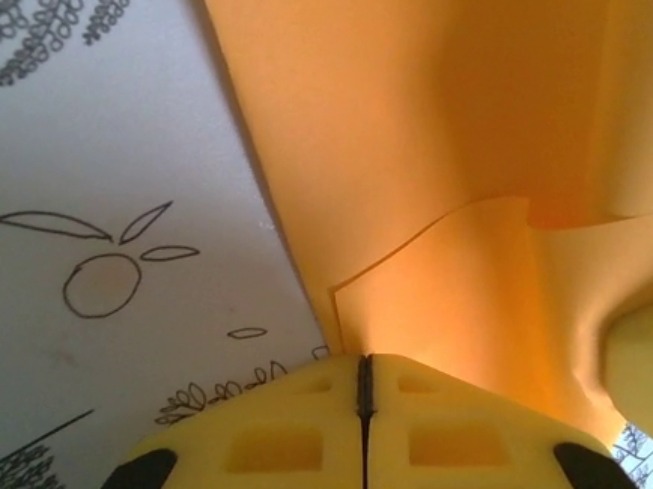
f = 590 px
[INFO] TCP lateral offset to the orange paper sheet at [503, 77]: Right by 0.022 meters
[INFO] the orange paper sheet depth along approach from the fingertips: 0.019 meters
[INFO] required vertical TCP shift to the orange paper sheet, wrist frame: Up by 0.045 meters
